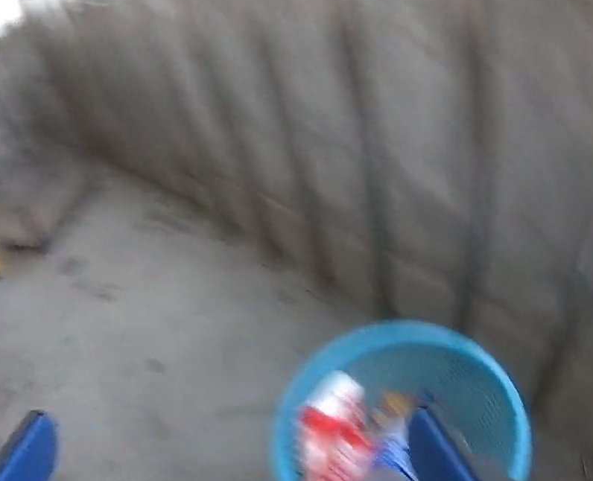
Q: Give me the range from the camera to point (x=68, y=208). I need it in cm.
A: 122.7 cm.
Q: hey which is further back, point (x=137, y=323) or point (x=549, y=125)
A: Point (x=137, y=323).
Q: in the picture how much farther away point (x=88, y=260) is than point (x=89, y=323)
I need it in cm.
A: 17.4 cm.
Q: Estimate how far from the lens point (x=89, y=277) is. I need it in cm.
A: 103.8 cm.
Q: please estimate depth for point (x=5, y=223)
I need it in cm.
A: 113.3 cm.
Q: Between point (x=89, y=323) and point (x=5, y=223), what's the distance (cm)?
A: 50.7 cm.
